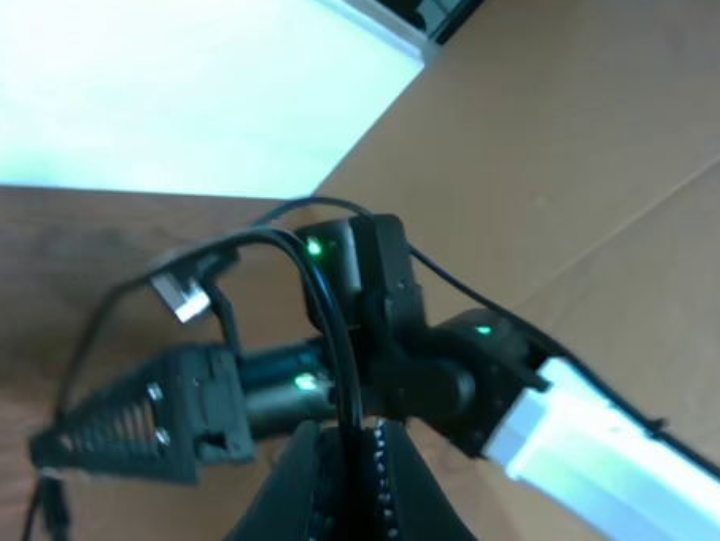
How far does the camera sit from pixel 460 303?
86.7cm

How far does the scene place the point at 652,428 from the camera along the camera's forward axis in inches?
10.53

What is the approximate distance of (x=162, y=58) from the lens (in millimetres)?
566

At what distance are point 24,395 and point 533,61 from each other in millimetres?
787

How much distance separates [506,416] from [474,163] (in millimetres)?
650

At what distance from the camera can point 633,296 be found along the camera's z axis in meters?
0.718

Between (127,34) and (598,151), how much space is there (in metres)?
0.620

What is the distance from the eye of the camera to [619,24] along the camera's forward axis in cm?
72.0

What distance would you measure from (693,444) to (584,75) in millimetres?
528

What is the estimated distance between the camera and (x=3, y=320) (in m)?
0.492

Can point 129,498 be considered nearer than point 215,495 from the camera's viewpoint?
Yes

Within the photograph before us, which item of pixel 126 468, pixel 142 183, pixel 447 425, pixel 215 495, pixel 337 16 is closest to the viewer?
pixel 126 468

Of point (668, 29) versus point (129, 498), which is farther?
point (668, 29)

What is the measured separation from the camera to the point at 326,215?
999mm

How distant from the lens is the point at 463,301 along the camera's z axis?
0.865 metres

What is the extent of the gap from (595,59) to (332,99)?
0.389m

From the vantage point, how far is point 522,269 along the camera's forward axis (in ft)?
2.639

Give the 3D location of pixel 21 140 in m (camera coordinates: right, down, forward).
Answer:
(-0.365, -0.139, 0.545)

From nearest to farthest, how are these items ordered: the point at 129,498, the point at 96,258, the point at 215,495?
the point at 129,498
the point at 215,495
the point at 96,258

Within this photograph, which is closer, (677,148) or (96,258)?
(96,258)

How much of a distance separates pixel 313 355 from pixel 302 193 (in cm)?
74.0

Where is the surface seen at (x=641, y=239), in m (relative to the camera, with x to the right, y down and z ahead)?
(0.386, -0.043, 0.711)

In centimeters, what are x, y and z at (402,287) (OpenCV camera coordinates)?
(2.5, 1.0, 30.5)
